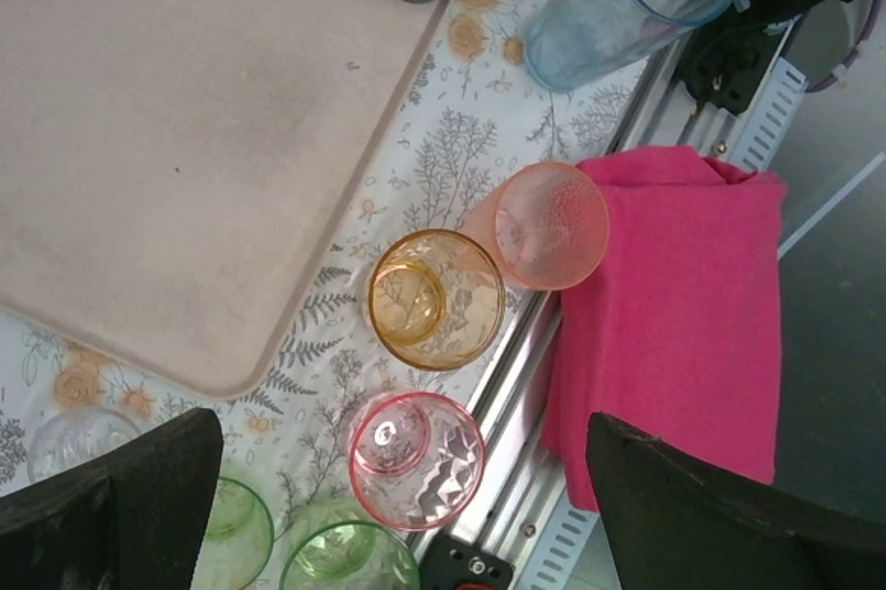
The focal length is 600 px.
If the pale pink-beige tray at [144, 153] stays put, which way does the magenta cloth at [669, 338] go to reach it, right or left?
left
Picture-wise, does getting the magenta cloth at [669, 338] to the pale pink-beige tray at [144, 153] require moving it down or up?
up
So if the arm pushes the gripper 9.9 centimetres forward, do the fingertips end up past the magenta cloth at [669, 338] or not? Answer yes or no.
no
